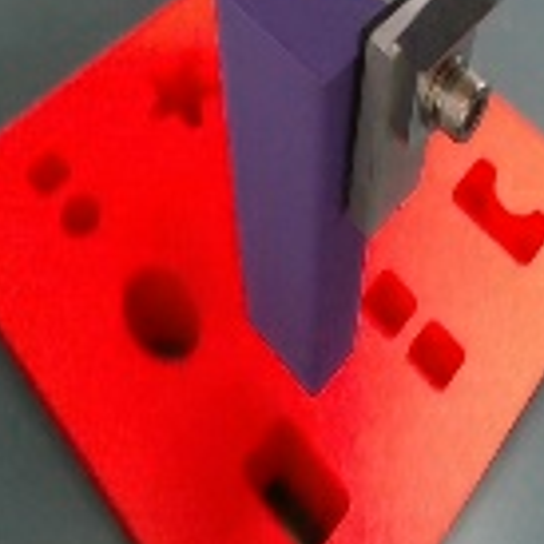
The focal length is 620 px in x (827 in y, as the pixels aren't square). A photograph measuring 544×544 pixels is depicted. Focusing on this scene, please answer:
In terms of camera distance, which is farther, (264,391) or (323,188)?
(264,391)

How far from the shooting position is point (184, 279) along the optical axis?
0.260 m

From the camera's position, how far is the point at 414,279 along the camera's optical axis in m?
0.265

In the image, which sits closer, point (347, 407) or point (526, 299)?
point (347, 407)

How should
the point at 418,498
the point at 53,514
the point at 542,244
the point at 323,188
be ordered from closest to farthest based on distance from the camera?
the point at 323,188, the point at 418,498, the point at 53,514, the point at 542,244

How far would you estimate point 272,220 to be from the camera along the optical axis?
150 mm

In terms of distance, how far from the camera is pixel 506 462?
286 mm

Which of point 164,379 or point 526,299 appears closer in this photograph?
point 164,379

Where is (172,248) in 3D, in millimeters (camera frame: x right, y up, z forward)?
(-42, 8, 267)

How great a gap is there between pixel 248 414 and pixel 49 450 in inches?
3.98

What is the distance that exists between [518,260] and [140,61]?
0.200m

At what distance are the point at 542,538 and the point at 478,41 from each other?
24.1 cm

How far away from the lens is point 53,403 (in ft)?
0.773

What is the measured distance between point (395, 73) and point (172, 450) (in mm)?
156

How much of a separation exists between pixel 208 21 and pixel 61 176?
9.8 centimetres

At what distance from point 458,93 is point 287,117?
0.108ft

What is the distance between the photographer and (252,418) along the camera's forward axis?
23.6cm

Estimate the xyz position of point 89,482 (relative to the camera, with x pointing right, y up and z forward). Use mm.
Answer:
(-80, -69, 273)

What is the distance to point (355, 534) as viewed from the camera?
0.722ft

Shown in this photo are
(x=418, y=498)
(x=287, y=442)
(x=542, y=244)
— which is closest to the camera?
(x=418, y=498)

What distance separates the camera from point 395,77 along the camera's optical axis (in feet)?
0.350

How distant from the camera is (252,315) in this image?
0.192 metres

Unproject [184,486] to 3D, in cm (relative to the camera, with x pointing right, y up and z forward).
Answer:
(-3.1, -5.8, 22.5)
